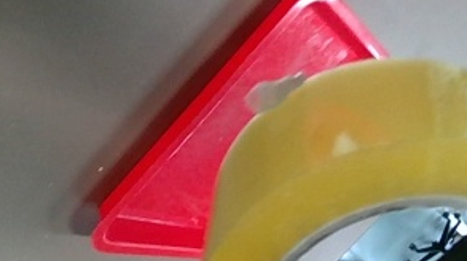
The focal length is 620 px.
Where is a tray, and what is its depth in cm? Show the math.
Location: (203, 171)
Endpoints: (124, 253), (348, 11)
Span in the image = sqrt((348 - 124)**2 + (253 - 11)**2) = 330 px
Real span ~ 33.0 cm
Distance = focal length * real span / span in the image = 620 * 33.0 / 330 = 62.0 cm
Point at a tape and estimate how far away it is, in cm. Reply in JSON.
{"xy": [410, 155], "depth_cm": 15.8}
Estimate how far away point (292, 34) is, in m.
0.617
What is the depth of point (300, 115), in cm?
18.6
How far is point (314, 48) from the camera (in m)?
0.654
